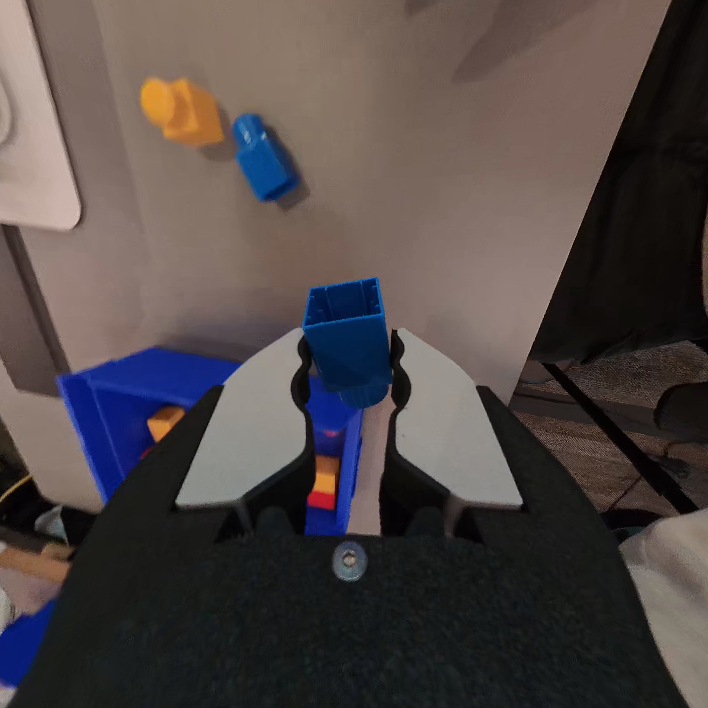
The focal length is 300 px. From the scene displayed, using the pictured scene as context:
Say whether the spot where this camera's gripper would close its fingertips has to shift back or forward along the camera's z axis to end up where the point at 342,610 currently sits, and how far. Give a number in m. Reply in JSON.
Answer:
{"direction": "back", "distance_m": 0.100}

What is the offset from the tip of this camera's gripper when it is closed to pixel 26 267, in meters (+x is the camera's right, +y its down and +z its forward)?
(-0.396, -0.096, 0.217)

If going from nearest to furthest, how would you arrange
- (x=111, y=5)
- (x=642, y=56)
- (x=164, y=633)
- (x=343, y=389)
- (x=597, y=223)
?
(x=164, y=633) < (x=343, y=389) < (x=642, y=56) < (x=111, y=5) < (x=597, y=223)

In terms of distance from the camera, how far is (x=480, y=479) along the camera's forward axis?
0.066 meters

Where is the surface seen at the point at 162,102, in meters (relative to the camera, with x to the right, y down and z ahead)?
(-0.137, -0.180, 0.213)

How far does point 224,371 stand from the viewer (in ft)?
1.100

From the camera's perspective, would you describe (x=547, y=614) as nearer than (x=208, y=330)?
Yes

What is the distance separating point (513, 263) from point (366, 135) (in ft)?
0.547

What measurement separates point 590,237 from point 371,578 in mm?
459

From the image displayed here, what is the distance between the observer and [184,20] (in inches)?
9.26

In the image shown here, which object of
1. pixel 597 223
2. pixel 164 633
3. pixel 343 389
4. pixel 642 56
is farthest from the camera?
pixel 597 223

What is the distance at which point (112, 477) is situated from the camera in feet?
1.185

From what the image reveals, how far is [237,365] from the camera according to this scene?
1.169 ft

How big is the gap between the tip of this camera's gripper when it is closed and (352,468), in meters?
0.235

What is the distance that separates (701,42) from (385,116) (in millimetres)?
317

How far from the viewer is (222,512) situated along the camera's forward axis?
60mm

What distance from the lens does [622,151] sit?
33.4 cm

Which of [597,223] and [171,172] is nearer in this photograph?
[171,172]

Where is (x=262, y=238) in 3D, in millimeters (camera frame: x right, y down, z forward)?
(-92, -116, 297)

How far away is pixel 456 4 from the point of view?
206 millimetres

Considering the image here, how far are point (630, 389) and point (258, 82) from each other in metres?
1.362

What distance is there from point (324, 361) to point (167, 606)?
0.086 metres

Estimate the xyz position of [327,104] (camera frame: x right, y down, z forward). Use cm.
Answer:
(-2.1, -20.3, 24.2)

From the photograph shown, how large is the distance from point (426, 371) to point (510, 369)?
0.251 m

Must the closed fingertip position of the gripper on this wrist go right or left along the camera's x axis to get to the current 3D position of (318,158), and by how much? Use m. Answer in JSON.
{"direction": "left", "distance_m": 0.030}

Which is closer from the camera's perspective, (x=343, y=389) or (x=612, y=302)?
(x=343, y=389)

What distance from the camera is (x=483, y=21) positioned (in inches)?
8.13
